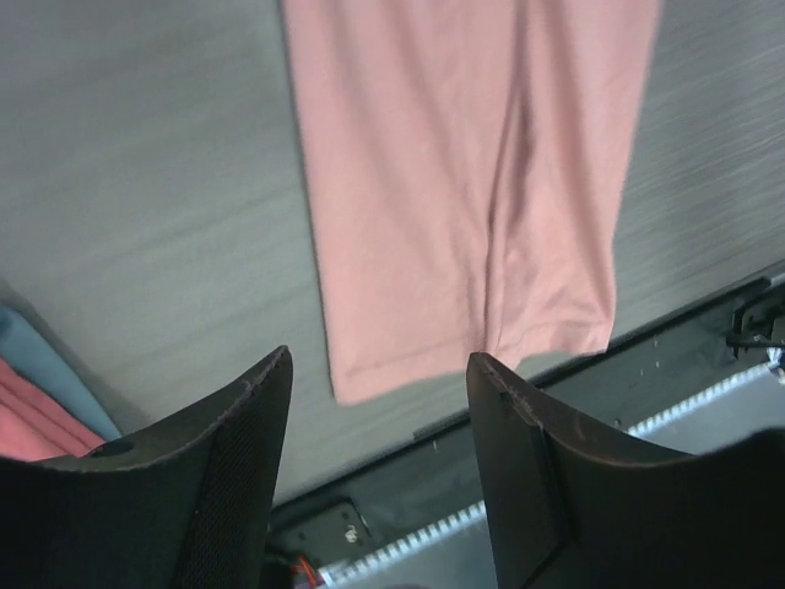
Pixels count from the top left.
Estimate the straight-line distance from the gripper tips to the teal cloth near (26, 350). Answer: approx. 23.7 cm
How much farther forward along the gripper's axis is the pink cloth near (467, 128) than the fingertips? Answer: approx. 20.0 cm
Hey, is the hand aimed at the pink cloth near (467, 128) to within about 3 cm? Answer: no
